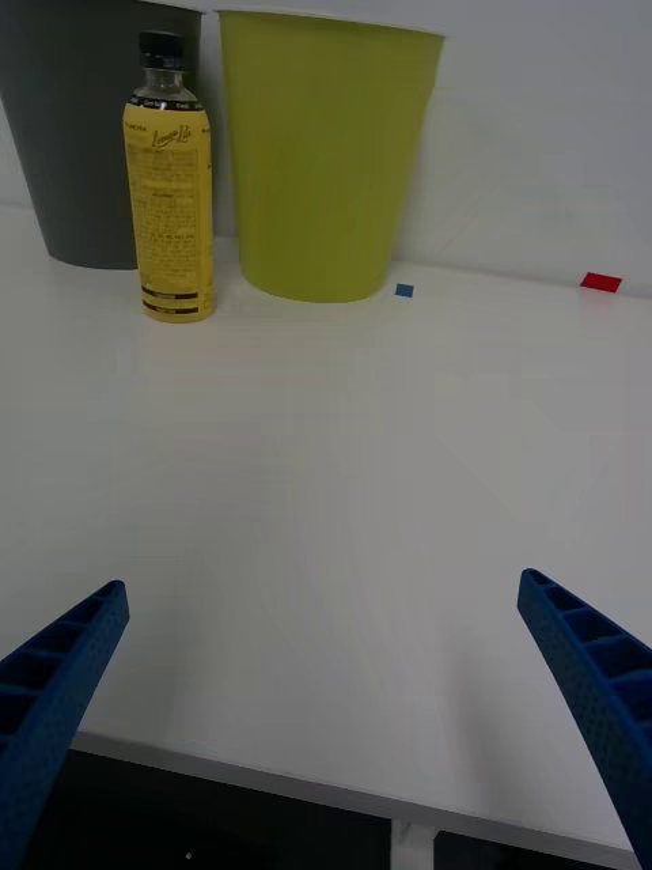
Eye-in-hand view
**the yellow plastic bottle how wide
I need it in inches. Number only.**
2.5

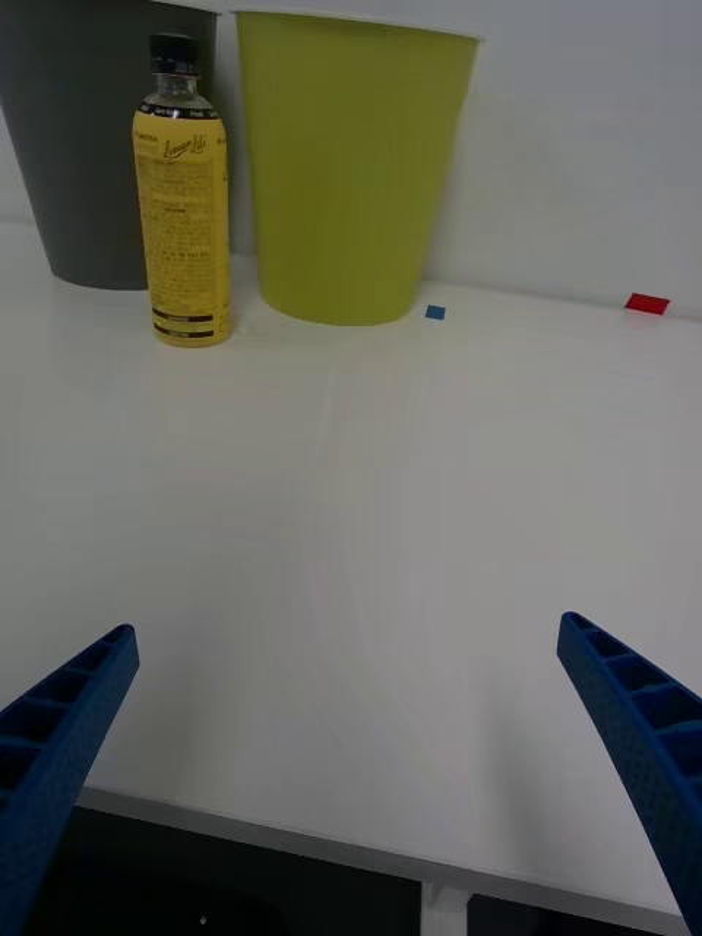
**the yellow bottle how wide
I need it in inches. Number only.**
2.5

